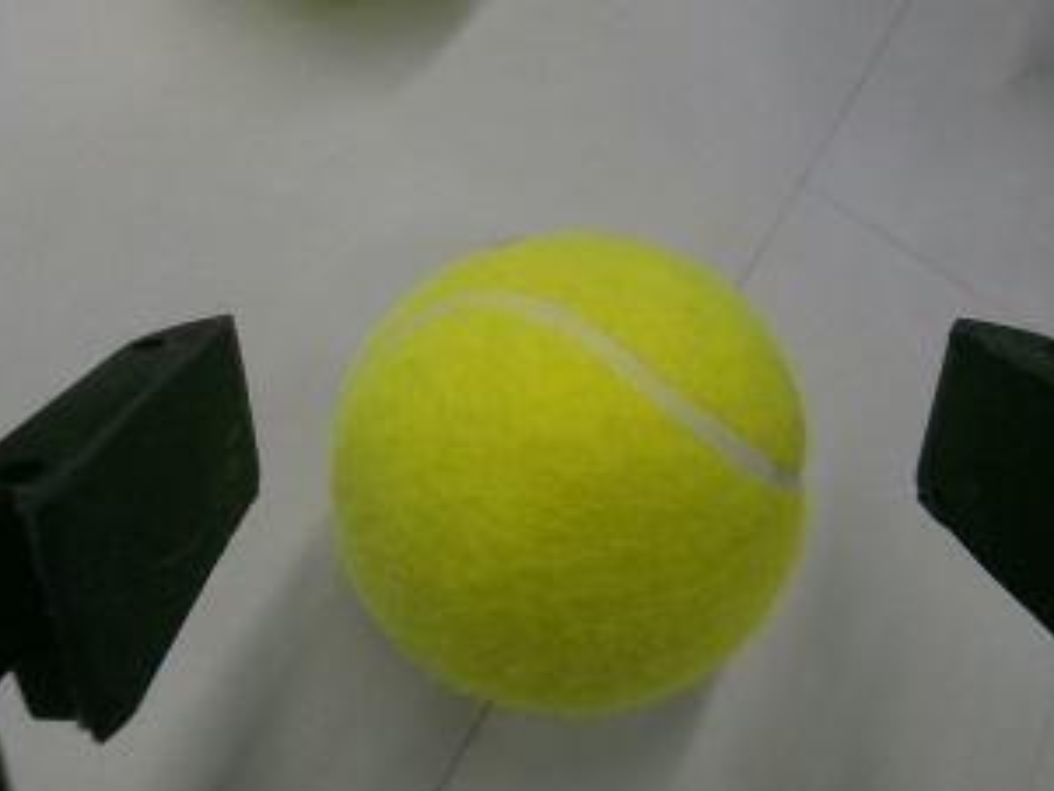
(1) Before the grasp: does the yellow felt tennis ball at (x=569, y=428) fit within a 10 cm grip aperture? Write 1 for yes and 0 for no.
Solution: 1
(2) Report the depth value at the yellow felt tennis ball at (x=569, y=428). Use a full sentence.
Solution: The range from the camera to the yellow felt tennis ball at (x=569, y=428) is 7.8 cm.
